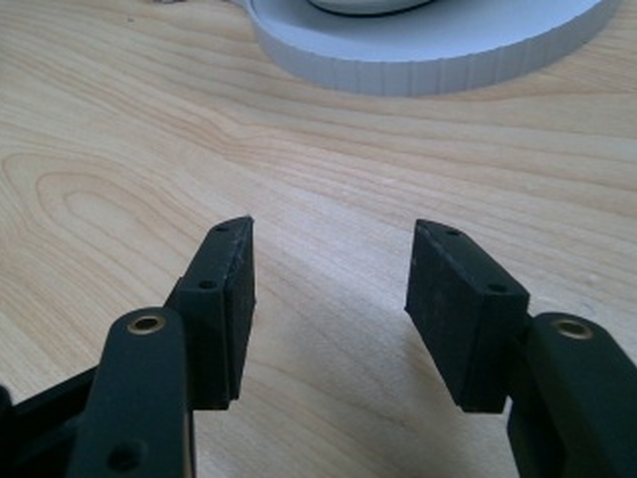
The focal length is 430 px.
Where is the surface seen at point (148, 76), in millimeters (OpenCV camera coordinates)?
(-84, -80, 208)

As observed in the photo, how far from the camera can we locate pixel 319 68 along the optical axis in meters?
0.174

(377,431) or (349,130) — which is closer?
(377,431)

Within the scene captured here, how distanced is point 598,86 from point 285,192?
11.6cm

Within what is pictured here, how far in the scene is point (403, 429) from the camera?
10.4 cm

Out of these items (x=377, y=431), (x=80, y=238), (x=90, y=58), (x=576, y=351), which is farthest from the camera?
(x=90, y=58)

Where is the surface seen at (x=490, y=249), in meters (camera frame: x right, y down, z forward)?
(0.049, 0.003, 0.126)

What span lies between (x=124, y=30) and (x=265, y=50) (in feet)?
0.328

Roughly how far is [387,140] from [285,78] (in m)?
0.060

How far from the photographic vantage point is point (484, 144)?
0.149 meters

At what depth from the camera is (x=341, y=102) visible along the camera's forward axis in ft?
0.565

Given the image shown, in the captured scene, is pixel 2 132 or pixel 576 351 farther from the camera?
pixel 2 132

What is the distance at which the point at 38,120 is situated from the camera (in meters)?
0.203

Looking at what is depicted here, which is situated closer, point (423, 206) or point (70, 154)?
point (423, 206)

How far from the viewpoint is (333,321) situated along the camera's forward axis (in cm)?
12.1

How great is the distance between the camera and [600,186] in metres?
0.132

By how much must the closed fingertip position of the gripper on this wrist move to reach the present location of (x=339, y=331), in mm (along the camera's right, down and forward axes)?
(2, 19, 7)

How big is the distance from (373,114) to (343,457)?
0.118 metres

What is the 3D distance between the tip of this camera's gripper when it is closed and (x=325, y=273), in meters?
0.018

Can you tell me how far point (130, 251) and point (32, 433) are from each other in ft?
0.307

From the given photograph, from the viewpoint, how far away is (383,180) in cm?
14.7

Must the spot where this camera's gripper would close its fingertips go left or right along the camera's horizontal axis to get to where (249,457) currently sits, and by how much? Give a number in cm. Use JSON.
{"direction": "left", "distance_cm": 2.0}

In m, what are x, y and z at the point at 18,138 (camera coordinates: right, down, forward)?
(-0.143, -0.048, 0.198)

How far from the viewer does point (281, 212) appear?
0.480ft

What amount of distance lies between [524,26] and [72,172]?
0.184m

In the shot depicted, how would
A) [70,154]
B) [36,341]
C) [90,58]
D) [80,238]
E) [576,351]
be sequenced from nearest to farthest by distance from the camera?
[576,351] → [36,341] → [80,238] → [70,154] → [90,58]

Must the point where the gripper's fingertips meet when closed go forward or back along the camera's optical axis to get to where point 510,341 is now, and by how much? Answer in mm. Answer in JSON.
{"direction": "back", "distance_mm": 39}
